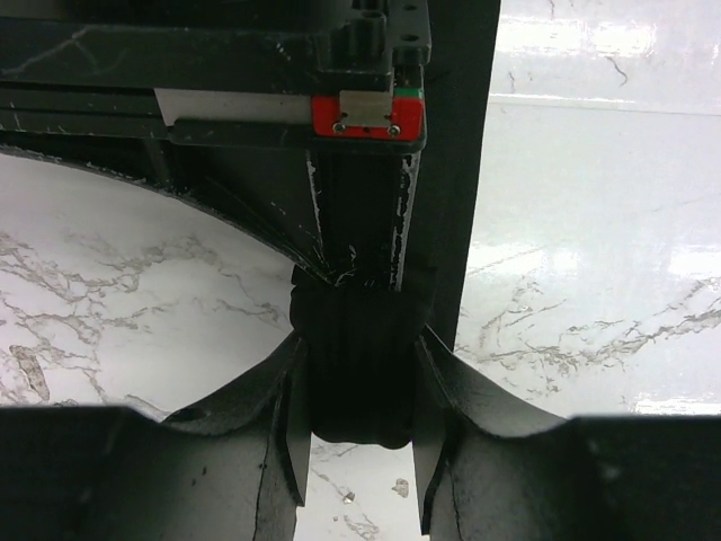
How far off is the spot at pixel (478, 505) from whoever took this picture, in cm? 6.0 centimeters
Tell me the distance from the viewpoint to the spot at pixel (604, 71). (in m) 0.151 meters
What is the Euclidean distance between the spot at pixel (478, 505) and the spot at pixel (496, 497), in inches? 0.3 inches
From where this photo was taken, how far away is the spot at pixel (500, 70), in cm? 15.1 centimeters
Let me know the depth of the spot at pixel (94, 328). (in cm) 17.8 centimeters
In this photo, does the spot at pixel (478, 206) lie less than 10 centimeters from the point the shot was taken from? No
